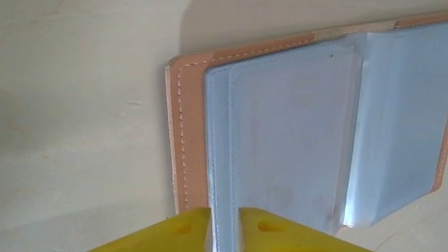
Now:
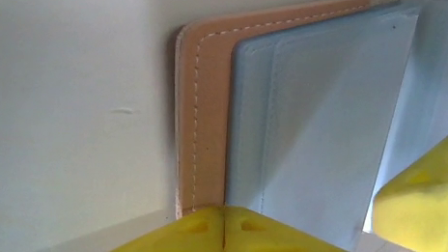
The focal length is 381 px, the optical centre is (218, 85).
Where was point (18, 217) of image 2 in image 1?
[67, 166]
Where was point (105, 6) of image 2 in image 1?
[124, 38]
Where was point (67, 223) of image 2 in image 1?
[96, 176]
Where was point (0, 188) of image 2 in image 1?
[58, 145]
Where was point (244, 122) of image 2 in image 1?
[219, 118]
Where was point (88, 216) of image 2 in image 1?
[110, 174]
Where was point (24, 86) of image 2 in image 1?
[75, 83]
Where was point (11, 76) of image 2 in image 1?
[68, 77]
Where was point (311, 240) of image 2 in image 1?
on the gripper
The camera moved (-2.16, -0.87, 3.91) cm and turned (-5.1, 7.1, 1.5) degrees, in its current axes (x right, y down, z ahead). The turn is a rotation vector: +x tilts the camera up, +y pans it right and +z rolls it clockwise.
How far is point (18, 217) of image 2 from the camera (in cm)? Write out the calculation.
Match in image 1: (67, 166)
Lens distortion: small
Without the rotation = (67, 166) rotated by (5.1, -7.1, -1.5) degrees = (14, 139)
Disparity in y = 139 − 217 = -78 px
Pixels from centre = 139 − 85 = 54 px
Depth = (focal length × move down − pixels from centre × move ahead) ÷ disparity = (381 × (-0.87) − 54 × 3.91) ÷ (-78) = (-331.47 − 211.14) ÷ (-78) = -542.61 ÷ (-78) = 7.0 cm
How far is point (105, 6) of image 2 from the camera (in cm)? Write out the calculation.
Match in image 1: (124, 38)
Lens distortion: small
Without the rotation = (124, 38) rotated by (5.1, -7.1, -1.5) degrees = (68, 4)
Disparity in x = 68 − 105 = -37 px
Pixels from centre = 68 − 218 = -150 px
Depth = (focal length × move right − pixels from centre × move ahead) ÷ disparity = (381 × (-2.16) − (-150) × 3.91) ÷ (-37) = (-822.96 − (-586.5)) ÷ (-37) = -236.46 ÷ (-37) = 6.4 cm
